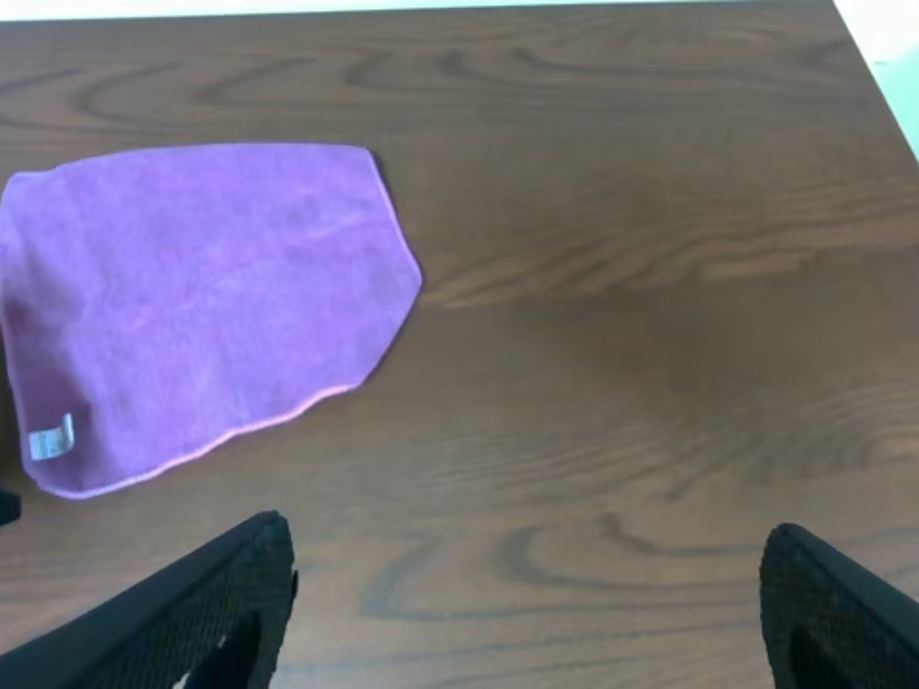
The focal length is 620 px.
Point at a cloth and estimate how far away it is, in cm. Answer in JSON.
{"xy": [209, 274], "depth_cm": 49.3}
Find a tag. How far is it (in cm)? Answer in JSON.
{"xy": [52, 443], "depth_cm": 42.5}
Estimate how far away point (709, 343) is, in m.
0.514
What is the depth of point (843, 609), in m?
0.071
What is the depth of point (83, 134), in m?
0.538
